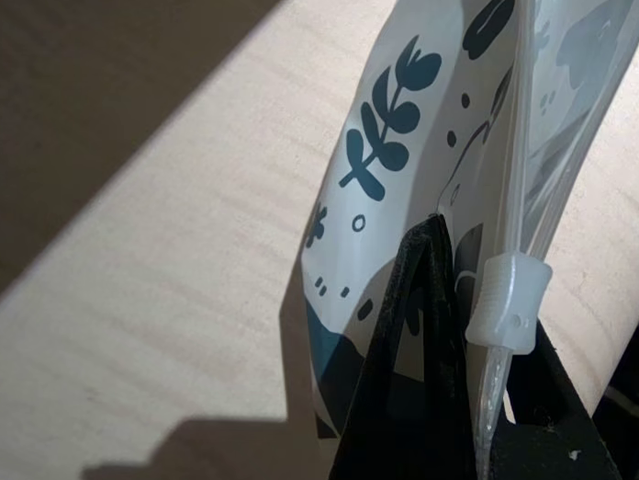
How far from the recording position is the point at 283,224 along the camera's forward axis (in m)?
0.232

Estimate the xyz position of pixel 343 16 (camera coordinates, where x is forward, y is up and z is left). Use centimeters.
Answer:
(26.4, 9.7, -1.1)

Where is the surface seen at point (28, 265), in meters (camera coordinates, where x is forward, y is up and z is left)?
(0.217, -0.009, 0.098)

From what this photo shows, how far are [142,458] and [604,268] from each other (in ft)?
0.635

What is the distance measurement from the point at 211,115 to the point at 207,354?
0.093 metres

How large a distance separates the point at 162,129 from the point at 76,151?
0.101 feet

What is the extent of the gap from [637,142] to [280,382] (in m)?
0.194

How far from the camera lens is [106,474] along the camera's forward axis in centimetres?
19.9

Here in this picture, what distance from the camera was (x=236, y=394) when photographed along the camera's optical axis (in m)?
0.211

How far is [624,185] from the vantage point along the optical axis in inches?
10.07

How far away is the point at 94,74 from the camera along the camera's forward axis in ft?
0.786

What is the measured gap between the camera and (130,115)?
237mm

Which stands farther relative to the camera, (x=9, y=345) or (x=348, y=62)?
(x=348, y=62)

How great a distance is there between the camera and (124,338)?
213mm

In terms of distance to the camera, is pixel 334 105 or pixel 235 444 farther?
pixel 334 105

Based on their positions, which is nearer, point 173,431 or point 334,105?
point 173,431

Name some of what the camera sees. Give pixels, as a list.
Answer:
- bag (442, 103)

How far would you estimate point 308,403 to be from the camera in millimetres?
213
